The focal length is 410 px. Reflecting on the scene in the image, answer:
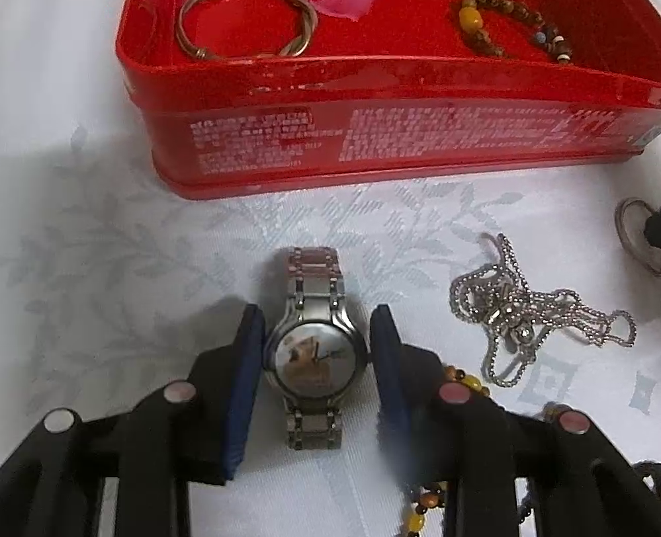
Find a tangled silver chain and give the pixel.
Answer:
(534, 314)

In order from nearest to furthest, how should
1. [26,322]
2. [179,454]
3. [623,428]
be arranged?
[179,454], [26,322], [623,428]

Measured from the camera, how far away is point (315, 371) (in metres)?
0.118

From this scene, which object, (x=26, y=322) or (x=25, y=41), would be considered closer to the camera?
(x=26, y=322)

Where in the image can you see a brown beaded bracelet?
(511, 26)

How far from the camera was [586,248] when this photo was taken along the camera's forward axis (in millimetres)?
161

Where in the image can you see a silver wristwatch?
(315, 357)

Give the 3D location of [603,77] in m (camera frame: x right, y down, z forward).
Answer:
(0.093, -0.060, 0.102)

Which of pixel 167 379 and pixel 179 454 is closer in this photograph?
pixel 179 454

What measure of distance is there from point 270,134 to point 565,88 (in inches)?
3.74

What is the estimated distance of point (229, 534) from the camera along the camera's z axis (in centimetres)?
11.2

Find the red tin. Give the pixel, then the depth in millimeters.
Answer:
[382,145], 125 millimeters

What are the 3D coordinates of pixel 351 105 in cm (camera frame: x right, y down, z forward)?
(0.6, -4.2, 10.0)

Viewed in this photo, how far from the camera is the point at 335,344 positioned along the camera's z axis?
0.393 feet

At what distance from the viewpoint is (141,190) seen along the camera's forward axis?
0.136m

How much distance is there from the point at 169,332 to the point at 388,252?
3.18 inches

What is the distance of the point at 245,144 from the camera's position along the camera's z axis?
0.109 metres

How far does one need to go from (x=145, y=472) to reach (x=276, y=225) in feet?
0.322

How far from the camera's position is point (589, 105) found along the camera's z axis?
0.117 m

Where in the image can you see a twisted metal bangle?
(245, 16)

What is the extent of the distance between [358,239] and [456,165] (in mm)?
49

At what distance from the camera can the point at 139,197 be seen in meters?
0.135

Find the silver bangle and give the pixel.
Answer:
[628, 230]
